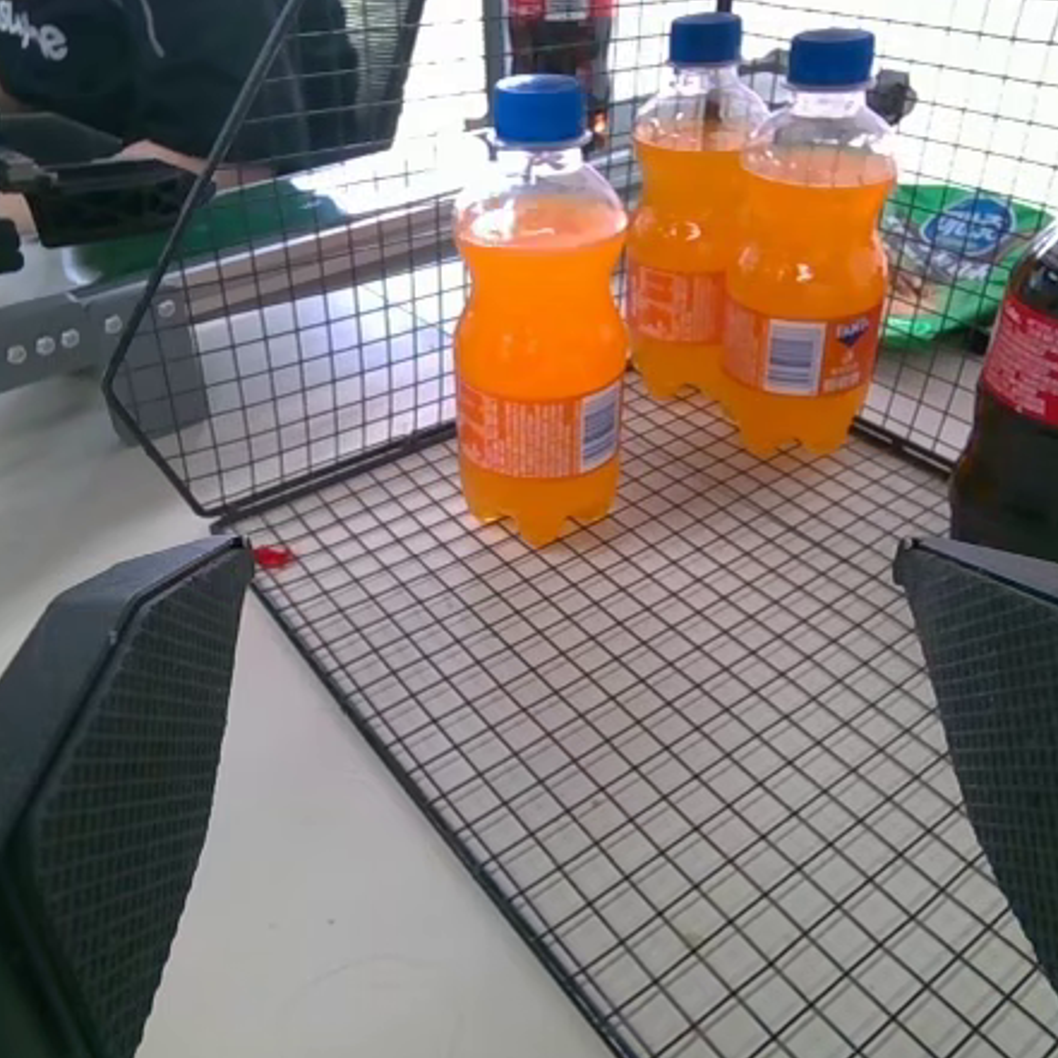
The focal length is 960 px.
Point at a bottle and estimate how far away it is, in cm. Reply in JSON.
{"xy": [543, 221], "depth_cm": 30.1}
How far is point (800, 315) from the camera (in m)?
0.363
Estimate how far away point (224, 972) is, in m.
0.233
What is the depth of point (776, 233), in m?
0.358
